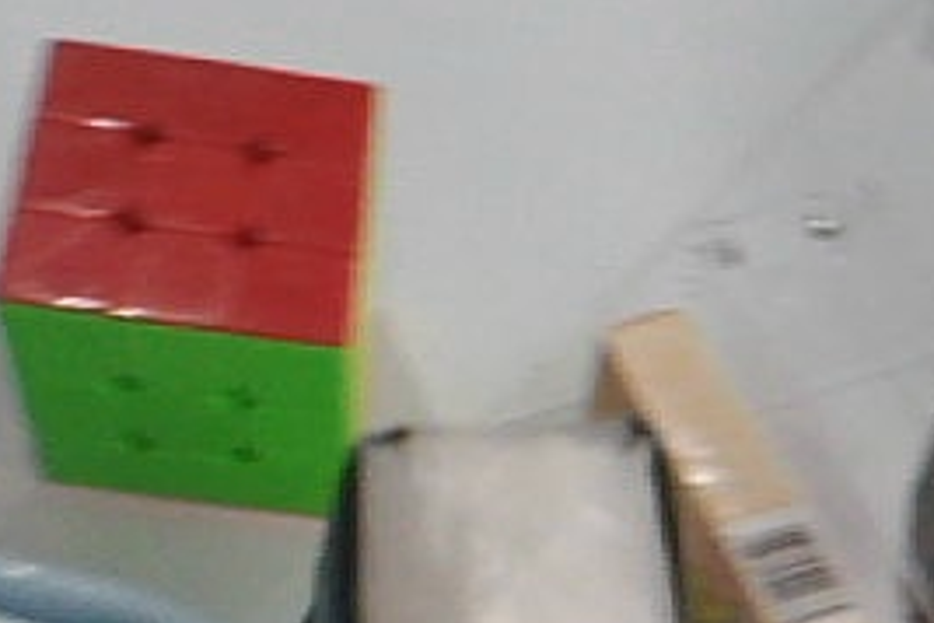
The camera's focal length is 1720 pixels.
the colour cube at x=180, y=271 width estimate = 0.09 m
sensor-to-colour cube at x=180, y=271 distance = 0.42 m
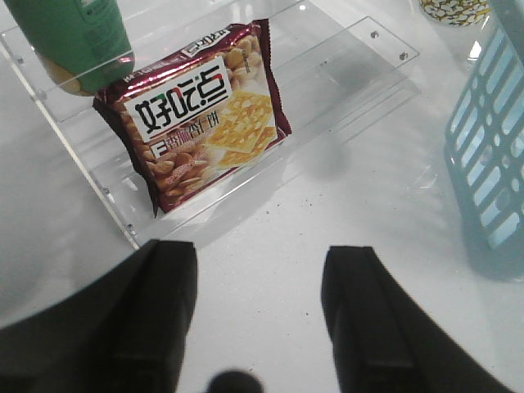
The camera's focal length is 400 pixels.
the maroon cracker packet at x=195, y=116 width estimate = 0.13 m
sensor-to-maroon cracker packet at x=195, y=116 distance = 0.31 m
